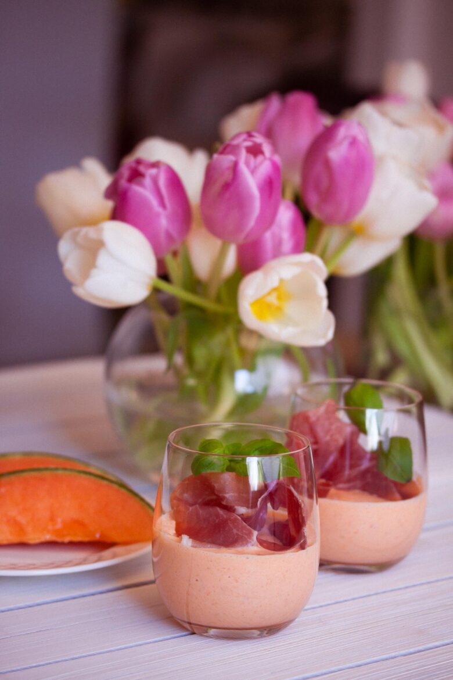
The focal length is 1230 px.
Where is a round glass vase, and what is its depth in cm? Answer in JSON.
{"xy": [196, 377], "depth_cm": 87.1}
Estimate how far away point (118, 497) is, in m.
0.74
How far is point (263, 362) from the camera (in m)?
0.86
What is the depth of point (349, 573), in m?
0.74
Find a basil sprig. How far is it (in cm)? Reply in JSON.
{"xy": [244, 452], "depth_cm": 62.3}
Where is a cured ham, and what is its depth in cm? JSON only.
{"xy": [238, 511], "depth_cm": 61.3}
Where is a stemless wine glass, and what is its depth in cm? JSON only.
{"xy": [236, 529], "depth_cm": 61.7}
